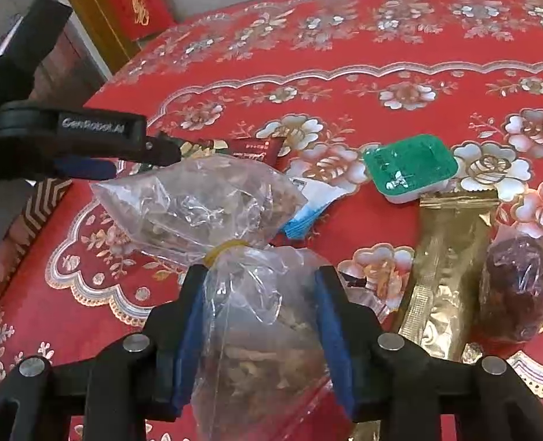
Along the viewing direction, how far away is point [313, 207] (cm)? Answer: 21.0 cm.
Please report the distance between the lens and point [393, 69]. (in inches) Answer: 11.7 in.
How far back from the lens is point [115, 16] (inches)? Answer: 27.5 in.
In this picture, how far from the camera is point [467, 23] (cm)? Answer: 31.2 cm.
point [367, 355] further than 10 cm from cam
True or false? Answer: False.
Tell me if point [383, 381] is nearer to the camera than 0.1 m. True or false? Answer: True.
